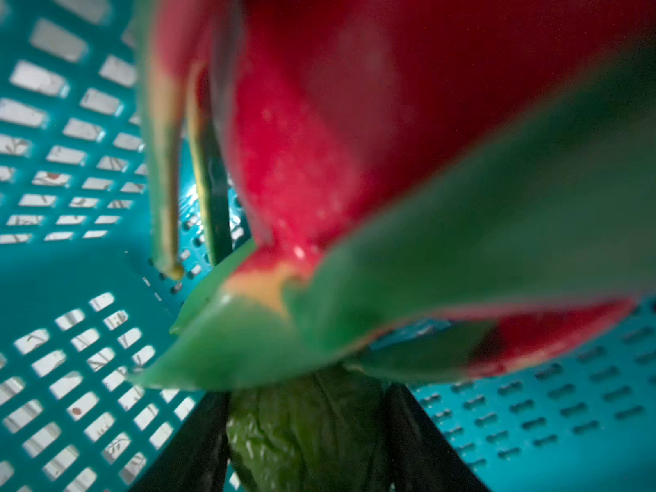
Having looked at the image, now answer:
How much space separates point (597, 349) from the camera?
11.1cm

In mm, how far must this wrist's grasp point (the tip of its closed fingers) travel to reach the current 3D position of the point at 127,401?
91

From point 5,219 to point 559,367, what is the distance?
0.677 ft

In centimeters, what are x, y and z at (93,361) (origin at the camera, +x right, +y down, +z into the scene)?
(-10.6, 4.9, 11.8)

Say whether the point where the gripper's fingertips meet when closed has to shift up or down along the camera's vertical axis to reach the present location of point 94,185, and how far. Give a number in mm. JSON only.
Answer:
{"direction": "up", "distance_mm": 69}

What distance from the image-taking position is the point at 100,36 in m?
0.060

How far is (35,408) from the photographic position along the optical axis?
10.1 centimetres

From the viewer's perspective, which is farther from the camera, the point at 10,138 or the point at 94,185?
the point at 94,185

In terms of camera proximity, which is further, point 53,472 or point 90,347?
point 90,347

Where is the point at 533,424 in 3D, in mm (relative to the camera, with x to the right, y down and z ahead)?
(85, 70, 122)

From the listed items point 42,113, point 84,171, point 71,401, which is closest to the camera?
point 42,113

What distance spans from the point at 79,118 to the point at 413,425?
0.120 m

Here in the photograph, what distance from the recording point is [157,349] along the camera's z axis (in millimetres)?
137

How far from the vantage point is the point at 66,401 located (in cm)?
10.8

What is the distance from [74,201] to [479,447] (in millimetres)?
193

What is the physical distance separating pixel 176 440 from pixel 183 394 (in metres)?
0.090

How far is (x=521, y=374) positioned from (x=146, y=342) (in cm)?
17.1

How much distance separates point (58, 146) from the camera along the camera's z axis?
0.074 metres

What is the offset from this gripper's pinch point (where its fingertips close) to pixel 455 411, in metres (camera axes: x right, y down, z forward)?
(0.064, 0.021, 0.034)

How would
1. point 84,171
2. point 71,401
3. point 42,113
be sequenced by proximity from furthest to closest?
point 71,401 > point 84,171 > point 42,113

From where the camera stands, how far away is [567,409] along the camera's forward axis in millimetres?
118

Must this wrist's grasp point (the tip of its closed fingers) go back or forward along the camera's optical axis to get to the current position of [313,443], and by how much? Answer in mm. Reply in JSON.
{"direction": "back", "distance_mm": 26}

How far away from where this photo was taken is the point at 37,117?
2.56 inches

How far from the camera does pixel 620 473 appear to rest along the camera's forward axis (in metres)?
0.119

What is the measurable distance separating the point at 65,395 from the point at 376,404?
127 mm

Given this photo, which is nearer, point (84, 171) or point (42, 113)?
point (42, 113)

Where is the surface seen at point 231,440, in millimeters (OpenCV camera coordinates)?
(-26, 49, 74)
